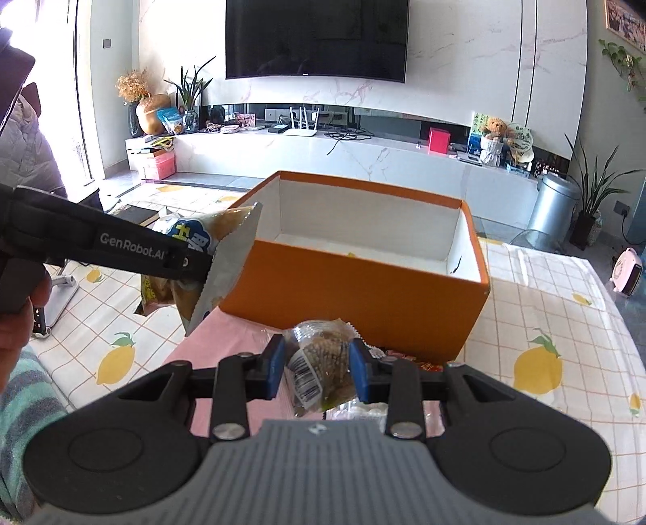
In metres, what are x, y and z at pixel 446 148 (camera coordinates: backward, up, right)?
(-1.566, 0.728, 0.743)

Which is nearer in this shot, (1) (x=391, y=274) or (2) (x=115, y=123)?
(1) (x=391, y=274)

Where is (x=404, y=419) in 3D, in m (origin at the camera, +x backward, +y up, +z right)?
(-0.061, -0.033, 0.019)

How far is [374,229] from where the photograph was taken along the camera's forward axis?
1.544 ft

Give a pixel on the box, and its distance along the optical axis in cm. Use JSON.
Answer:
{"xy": [363, 295], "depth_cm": 28.5}

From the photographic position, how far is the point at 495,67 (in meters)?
1.249

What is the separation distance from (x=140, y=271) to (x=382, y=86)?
1902 mm

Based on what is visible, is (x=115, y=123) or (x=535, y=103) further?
(x=115, y=123)

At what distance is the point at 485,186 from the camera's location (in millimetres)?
1492

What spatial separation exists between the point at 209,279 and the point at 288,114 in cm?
197.4

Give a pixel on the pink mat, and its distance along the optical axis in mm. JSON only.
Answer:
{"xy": [233, 335], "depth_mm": 338}

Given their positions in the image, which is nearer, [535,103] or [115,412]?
[115,412]

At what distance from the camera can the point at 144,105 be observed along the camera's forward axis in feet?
5.932

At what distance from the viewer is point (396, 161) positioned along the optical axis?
1600 millimetres

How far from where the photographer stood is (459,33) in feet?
3.948

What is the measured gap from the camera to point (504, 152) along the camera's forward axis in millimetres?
1482

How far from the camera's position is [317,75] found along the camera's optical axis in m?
1.569

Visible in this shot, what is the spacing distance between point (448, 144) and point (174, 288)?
5.955 ft

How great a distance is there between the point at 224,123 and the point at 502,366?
7.656 feet
